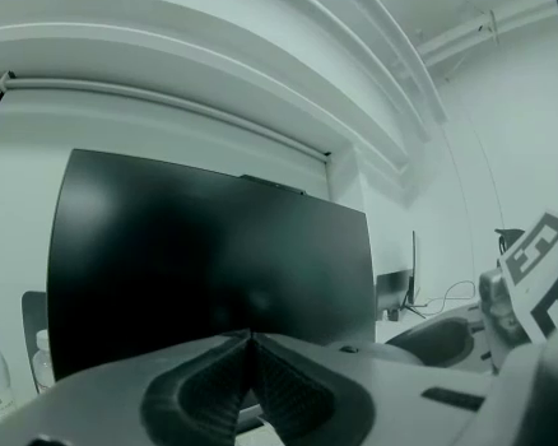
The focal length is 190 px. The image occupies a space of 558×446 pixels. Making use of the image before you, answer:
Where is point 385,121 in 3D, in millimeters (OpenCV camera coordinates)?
(906, -859, 1480)

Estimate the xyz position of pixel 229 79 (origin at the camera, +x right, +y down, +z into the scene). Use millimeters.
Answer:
(-178, -583, 674)

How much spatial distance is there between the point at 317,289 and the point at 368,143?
5.054 feet

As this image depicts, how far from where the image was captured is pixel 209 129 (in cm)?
77.5

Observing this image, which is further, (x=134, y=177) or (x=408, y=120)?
(x=408, y=120)

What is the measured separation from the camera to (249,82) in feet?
2.305

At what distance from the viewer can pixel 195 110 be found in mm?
734

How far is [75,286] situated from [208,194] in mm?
166

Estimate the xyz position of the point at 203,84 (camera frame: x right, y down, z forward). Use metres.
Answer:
(-0.288, -0.574, 0.666)

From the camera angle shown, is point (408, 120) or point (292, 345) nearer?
point (292, 345)

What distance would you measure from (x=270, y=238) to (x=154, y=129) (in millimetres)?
705

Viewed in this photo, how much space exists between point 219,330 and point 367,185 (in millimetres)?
1235

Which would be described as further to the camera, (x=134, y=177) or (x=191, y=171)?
(x=191, y=171)

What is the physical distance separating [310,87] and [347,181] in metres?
0.582

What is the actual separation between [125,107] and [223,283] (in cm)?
81.8

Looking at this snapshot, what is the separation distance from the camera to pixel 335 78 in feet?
3.345

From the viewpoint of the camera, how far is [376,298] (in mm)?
895

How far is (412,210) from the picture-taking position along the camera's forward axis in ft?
5.723

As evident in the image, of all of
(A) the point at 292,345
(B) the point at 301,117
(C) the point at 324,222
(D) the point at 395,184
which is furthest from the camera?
(D) the point at 395,184

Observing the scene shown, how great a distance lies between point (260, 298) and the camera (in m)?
0.221

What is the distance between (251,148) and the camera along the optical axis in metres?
0.905

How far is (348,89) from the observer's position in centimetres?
109.9

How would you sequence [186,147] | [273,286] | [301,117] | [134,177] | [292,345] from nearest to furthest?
1. [292,345]
2. [134,177]
3. [273,286]
4. [186,147]
5. [301,117]
